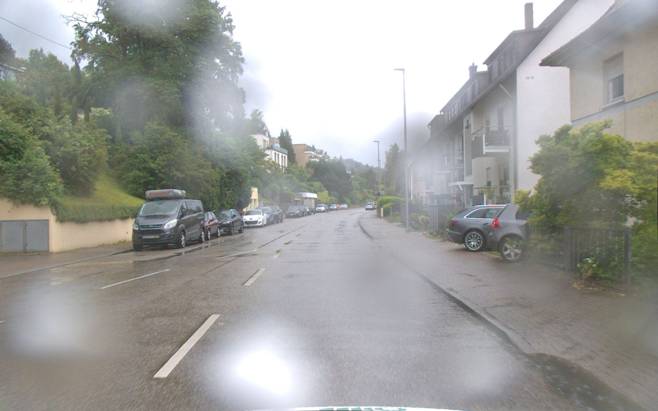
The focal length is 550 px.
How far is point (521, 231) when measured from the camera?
13.8 meters

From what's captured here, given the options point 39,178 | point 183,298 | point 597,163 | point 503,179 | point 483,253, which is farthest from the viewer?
point 503,179

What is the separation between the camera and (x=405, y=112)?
30581 millimetres

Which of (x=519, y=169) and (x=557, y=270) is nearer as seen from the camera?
(x=557, y=270)

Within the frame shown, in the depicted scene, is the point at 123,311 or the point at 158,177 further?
the point at 158,177

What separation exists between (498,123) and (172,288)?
22.6 meters

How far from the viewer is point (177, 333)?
279 inches

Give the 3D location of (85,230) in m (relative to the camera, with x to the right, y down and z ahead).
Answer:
(-10.03, 1.08, 22.34)

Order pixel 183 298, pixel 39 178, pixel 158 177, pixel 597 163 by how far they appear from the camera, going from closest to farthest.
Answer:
pixel 183 298 → pixel 597 163 → pixel 39 178 → pixel 158 177

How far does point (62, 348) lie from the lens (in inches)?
245

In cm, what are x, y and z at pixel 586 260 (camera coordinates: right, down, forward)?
(464, 103, 1018)

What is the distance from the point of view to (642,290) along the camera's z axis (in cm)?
870

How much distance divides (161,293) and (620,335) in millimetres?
7822

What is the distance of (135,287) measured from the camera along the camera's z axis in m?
11.5

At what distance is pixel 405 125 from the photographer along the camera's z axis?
3053cm

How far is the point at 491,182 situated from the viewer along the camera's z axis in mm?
30988

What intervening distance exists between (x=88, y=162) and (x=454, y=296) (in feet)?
65.2

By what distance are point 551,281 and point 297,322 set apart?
6159 millimetres

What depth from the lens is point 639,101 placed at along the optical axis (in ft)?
50.1

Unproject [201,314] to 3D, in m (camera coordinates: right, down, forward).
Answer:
(-2.02, 1.62, 8.38)

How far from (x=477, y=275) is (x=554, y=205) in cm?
223

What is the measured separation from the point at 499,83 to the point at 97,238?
20281 mm

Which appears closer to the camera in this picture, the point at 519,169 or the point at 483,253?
the point at 483,253
